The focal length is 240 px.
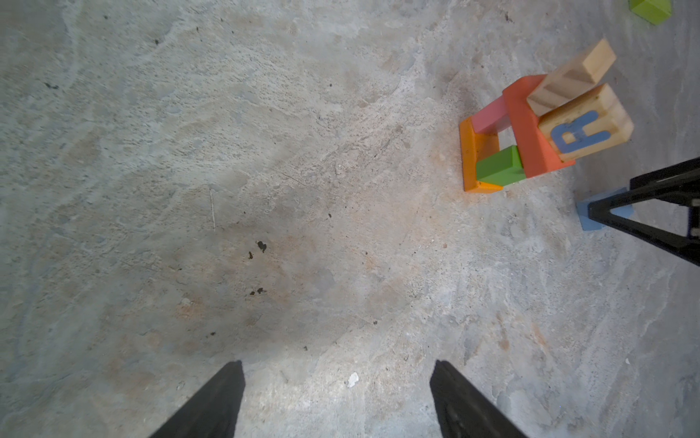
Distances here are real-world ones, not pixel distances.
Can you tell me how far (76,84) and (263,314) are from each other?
16.0 centimetres

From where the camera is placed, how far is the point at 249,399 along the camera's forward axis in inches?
5.77

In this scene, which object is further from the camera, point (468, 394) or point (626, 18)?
point (626, 18)

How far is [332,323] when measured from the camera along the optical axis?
166 millimetres

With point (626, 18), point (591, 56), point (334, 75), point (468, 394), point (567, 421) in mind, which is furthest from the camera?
point (626, 18)

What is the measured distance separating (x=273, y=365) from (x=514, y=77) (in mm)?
325

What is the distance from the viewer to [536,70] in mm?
259

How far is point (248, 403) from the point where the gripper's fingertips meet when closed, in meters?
0.086

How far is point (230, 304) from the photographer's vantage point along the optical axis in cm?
14.9

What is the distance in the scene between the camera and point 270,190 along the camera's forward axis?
163 millimetres

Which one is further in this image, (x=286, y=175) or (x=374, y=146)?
(x=374, y=146)

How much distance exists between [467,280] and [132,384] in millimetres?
233

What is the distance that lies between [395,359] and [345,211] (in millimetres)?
106

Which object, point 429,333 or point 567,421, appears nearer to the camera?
point 429,333

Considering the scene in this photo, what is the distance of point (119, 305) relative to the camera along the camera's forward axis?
0.132 m

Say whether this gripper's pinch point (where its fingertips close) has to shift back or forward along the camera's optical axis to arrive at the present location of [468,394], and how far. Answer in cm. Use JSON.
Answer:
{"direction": "back", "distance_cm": 2.1}

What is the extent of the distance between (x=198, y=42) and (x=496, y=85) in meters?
0.257

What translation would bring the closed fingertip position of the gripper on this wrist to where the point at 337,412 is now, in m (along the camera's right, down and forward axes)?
(0.000, 0.059, 0.067)

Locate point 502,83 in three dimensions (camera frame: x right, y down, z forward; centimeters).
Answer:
(16.1, -13.7, 24.1)

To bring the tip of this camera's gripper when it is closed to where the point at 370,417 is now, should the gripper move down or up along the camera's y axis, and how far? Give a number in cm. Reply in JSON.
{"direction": "down", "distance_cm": 6.7}

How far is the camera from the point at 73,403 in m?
0.123

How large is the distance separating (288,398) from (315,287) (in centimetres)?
6.5

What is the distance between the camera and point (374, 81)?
196 millimetres

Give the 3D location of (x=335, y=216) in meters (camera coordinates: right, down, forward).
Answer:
(-0.002, -0.011, 0.175)

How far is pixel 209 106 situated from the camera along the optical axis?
15.6 centimetres

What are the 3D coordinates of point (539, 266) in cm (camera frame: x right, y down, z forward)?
(19.0, 3.0, 23.1)

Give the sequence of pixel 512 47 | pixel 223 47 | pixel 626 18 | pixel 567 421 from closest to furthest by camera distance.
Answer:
pixel 223 47, pixel 567 421, pixel 512 47, pixel 626 18
